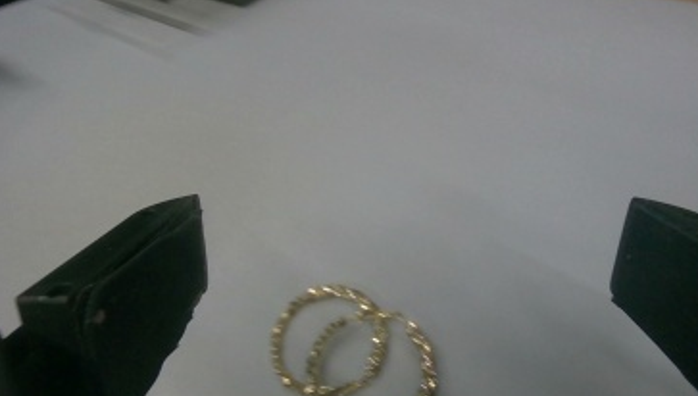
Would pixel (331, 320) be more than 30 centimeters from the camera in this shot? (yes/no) no
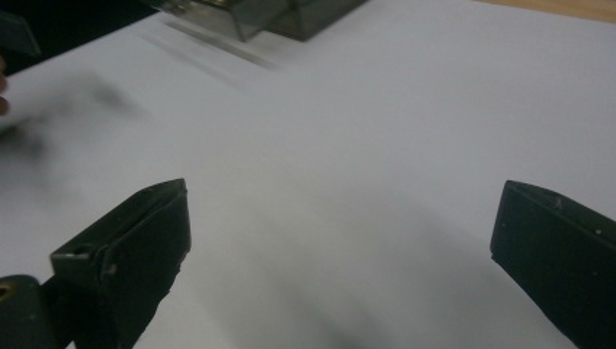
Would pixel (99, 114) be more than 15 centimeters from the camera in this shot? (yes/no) yes
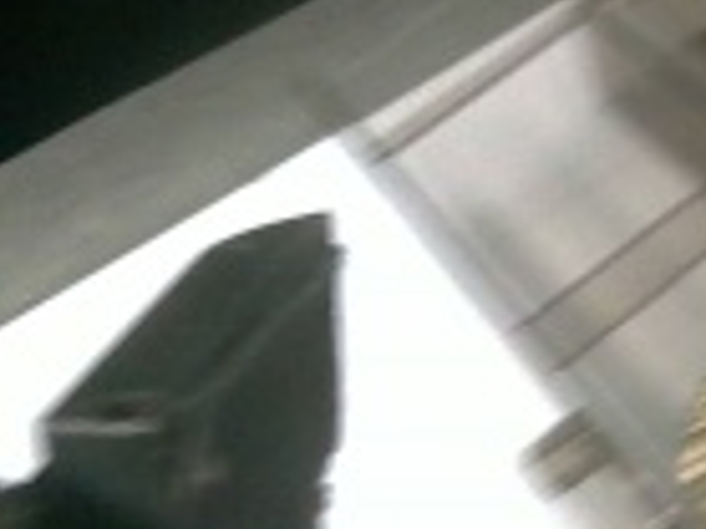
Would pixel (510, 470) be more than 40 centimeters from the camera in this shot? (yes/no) no
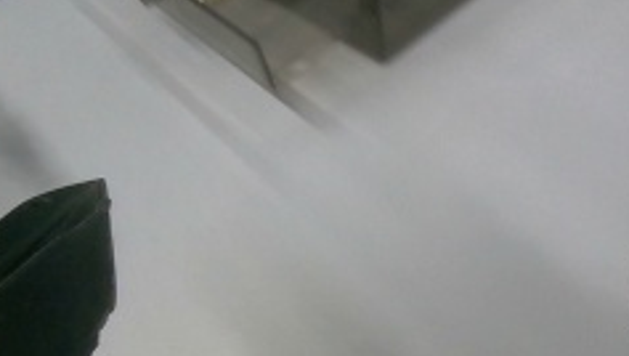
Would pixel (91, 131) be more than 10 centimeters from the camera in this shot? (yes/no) yes
